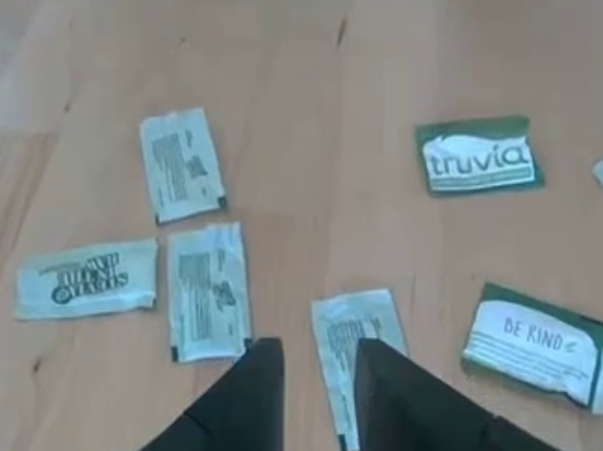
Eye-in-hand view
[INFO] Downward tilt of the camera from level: 54 deg
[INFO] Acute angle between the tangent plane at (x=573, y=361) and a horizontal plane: 3 deg
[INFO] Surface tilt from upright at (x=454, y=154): 84 deg
